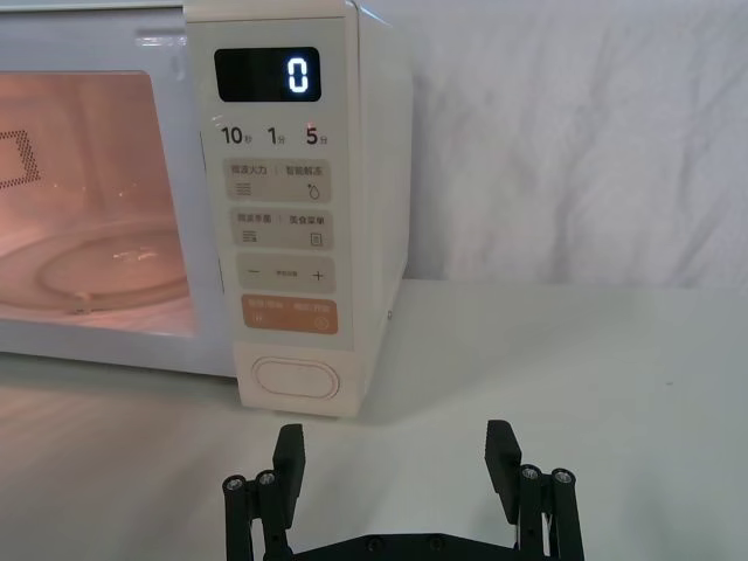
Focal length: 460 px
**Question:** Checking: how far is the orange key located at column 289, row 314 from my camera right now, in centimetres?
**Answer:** 27.5

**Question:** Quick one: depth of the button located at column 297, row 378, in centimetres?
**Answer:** 29.5

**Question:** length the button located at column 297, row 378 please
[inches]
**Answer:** 2.3

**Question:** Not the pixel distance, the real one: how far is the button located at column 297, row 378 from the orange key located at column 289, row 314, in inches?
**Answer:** 1.8

